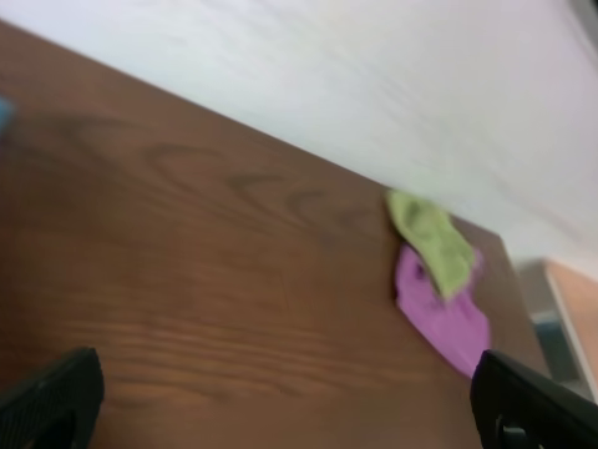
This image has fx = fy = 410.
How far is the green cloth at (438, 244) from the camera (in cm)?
73.4
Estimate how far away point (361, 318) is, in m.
0.569
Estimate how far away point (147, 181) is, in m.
0.424
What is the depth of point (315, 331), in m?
0.501
